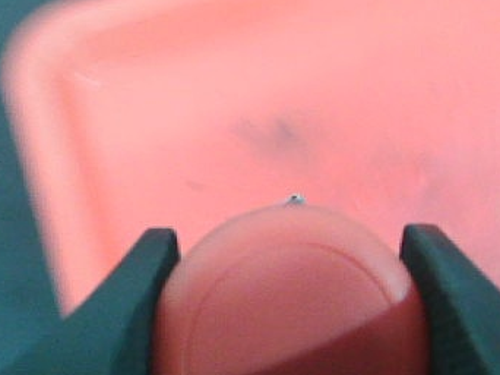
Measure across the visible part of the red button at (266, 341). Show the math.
Physical span ≈ 3.4 cm
Endpoints: (154, 341), (426, 341)
Apparent span = 426 - 154 = 272 px
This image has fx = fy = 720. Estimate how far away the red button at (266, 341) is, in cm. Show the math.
Depth = focal length * physical span / apparent span = 720 * 3.4 / 272 = 9.0 cm
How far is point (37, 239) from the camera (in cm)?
32.4
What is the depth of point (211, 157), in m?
0.341
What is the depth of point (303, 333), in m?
0.089
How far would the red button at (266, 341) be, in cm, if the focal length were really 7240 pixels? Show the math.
Depth = focal length * physical span / apparent span = 7240 * 3.4 / 272 = 90.5 cm
